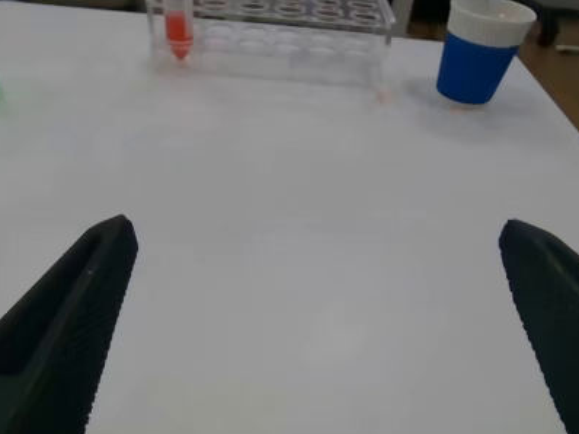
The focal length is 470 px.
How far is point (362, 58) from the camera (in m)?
0.50
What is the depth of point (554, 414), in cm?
24.9
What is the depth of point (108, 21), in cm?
58.0
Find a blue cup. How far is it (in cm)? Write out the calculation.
Pixel: (488, 25)
Edges: (445, 43), (512, 56)
Size in pixels = √((512 - 445)² + (56 - 43)²) = 68 px
True size ≈ 6.3 cm
Depth = focal length · true size / size in pixels = 470 · 6.3 / 68 = 43.5 cm
